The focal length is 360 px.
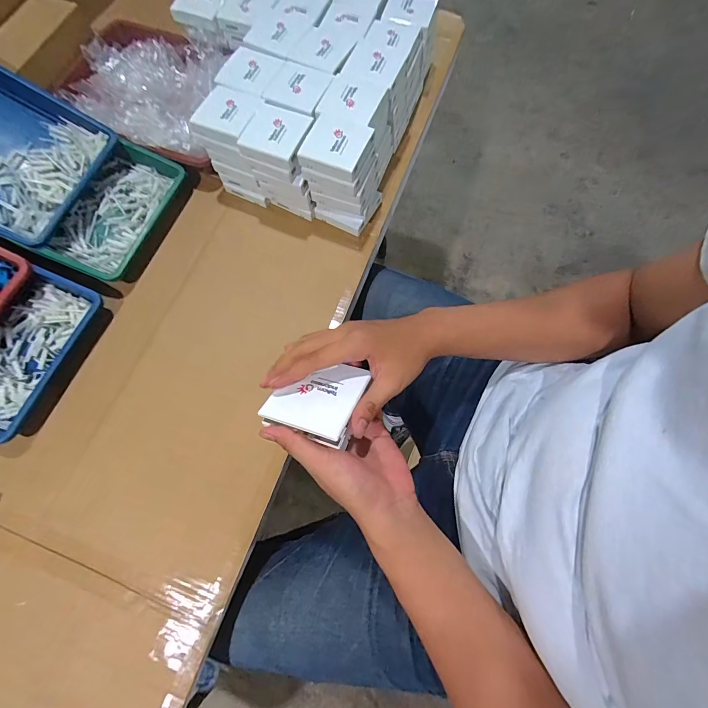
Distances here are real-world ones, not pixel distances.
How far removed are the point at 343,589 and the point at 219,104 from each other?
68.6 centimetres

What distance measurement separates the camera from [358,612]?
0.412 m

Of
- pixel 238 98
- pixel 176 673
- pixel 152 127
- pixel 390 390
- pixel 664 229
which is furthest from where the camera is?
pixel 664 229

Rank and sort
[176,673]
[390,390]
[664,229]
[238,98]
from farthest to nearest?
[664,229]
[238,98]
[176,673]
[390,390]

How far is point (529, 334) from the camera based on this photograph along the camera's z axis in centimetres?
39.3

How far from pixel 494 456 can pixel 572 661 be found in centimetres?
16.1

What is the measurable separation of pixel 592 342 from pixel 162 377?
59.0 cm

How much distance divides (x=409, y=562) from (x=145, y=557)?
0.368 m

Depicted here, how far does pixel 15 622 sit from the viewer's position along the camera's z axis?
1.446ft

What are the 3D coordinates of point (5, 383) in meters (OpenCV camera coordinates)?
(-0.498, 0.043, 0.511)

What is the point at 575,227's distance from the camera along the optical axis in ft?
5.076

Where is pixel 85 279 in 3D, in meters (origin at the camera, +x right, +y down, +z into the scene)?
(-0.414, -0.116, 0.553)

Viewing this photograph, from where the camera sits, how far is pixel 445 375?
19.49 inches

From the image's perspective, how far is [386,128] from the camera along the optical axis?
1.936 ft

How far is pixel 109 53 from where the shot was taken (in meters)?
0.674

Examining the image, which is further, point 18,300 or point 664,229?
point 664,229

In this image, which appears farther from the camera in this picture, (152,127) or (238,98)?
(152,127)

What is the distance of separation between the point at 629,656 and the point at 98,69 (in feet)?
3.484

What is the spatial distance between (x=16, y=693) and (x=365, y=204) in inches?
30.58

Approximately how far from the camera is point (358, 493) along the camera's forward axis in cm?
30.3

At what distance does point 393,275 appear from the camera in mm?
621

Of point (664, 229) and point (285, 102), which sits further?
point (664, 229)

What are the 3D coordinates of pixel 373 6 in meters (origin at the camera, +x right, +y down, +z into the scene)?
(0.034, -0.602, 0.623)
